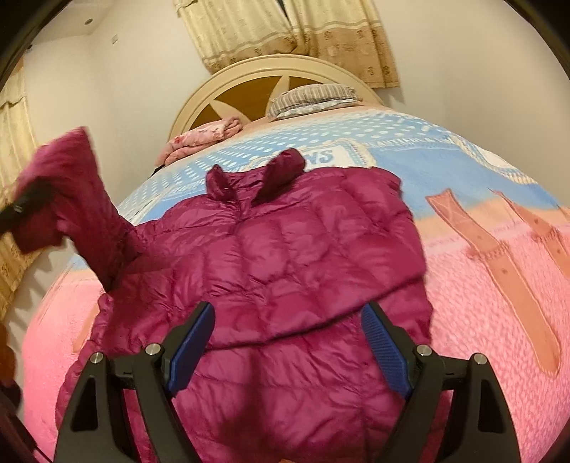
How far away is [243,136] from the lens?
106.4 cm

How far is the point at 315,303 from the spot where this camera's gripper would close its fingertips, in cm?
5.1

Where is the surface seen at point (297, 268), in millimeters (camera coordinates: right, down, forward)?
(10, 23, 219)

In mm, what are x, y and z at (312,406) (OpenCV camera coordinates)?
(15, 99, 106)

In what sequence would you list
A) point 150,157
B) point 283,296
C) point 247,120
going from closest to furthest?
point 283,296
point 247,120
point 150,157

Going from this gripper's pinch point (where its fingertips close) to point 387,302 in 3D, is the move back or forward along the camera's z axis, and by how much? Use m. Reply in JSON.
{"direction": "forward", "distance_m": 0.025}

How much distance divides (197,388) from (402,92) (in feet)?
6.685

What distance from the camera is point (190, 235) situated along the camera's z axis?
0.316 meters

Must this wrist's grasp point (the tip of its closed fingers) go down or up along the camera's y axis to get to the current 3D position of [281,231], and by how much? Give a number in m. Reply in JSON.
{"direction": "up", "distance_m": 0.051}

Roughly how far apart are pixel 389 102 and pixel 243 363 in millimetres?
1949

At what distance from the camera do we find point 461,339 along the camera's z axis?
0.385 ft

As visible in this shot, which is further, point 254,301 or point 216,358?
point 254,301

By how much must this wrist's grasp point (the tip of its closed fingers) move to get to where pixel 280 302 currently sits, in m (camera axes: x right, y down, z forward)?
(-0.008, 0.014, 0.057)

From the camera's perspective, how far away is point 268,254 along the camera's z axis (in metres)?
0.236

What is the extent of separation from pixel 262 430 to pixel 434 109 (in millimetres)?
2146

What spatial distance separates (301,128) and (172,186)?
573 mm

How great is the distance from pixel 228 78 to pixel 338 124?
1.180 meters

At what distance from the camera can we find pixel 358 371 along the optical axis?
0.117 m

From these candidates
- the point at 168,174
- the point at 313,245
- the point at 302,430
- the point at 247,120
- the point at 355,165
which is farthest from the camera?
the point at 247,120

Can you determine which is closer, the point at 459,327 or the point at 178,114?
the point at 459,327

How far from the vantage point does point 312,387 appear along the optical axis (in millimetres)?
119

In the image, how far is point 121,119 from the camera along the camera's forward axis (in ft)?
4.850

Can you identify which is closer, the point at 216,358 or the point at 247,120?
the point at 216,358

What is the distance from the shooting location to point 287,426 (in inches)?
3.88

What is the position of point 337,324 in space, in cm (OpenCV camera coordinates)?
(3.8, 6.2, 16.0)

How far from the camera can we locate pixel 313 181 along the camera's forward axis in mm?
333

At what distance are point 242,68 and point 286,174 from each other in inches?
62.07
